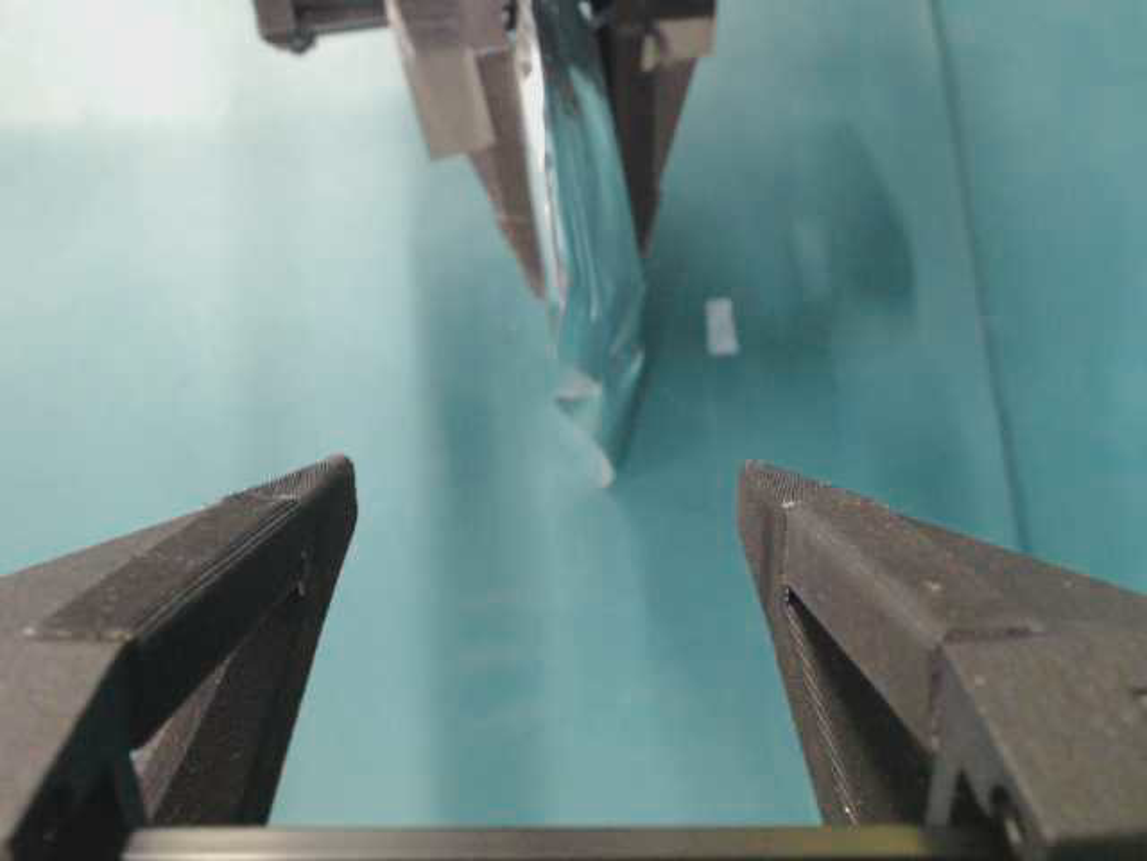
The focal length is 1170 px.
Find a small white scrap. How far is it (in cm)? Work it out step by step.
Location: (719, 309)
Endpoints: (716, 298), (725, 356)
Span in the image = √((725 − 716)² + (356 − 298)²) = 59 px
Physical span ≈ 2.0 cm
Distance from the camera = focal length × physical span ÷ span in the image = 1170 × 2.0 ÷ 59 = 39.7 cm
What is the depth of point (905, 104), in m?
0.399
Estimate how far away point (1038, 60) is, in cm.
40.3
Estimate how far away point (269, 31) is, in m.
0.292
